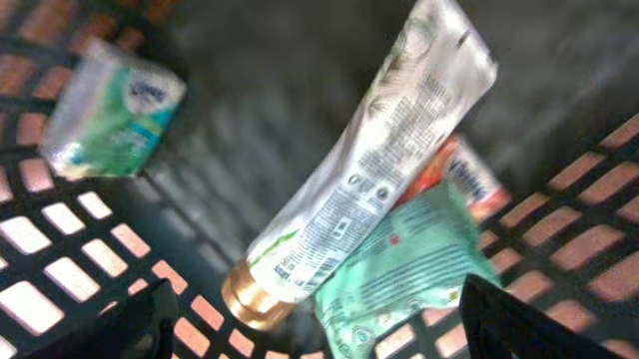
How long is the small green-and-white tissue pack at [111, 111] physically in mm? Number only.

79

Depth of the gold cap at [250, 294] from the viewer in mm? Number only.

187

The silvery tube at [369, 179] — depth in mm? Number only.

174

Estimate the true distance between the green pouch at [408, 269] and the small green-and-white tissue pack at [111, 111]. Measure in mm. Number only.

186

